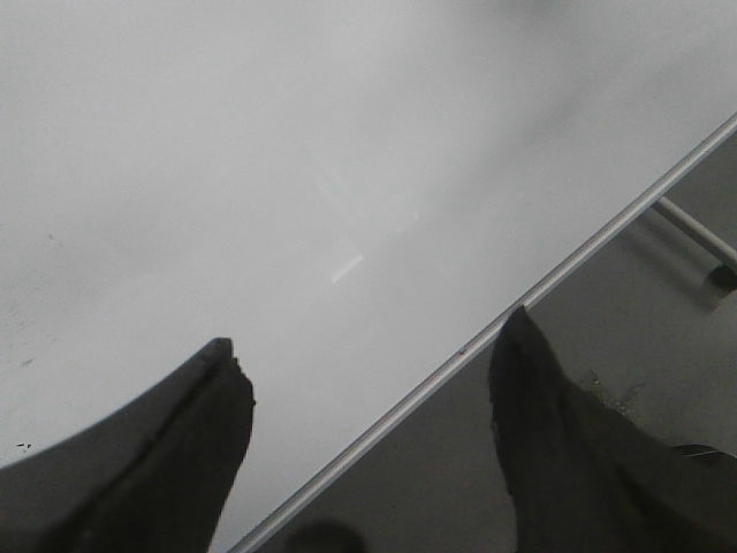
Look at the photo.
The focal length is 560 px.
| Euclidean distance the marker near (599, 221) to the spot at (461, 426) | Not in frame. |
